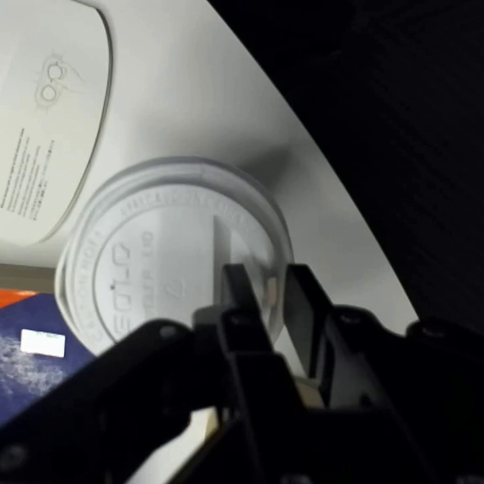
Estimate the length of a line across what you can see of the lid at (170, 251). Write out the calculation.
True size ~ 8.6 cm
Opposite edges: (60, 262), (289, 241)
Apparent size = sqrt((289 - 60)**2 + (262 - 241)**2) = 230 px
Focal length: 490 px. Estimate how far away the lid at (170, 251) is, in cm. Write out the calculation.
Distance = focal length * true size / apparent size = 490 * 8.6 / 230 = 18.3 cm
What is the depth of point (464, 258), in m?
1.111
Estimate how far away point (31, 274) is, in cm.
31.1
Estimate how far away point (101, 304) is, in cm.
18.5
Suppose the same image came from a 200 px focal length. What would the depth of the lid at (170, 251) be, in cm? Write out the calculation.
Distance = focal length * true size / apparent size = 200 * 8.6 / 230 = 7.5 cm
